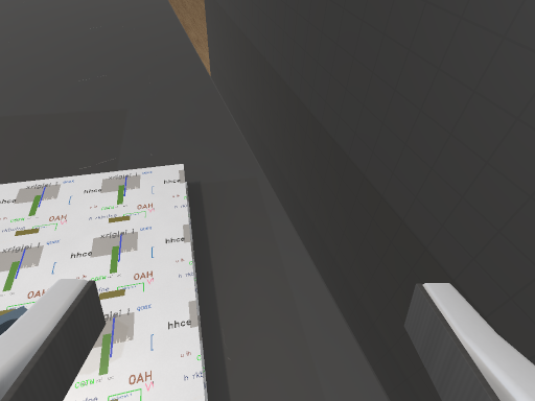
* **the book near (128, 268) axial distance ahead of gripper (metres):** 0.087
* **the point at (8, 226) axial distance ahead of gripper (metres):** 0.115
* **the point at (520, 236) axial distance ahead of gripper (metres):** 0.108
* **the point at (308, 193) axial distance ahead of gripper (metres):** 0.407
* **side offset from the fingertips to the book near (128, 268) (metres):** left: 0.081
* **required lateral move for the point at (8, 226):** left
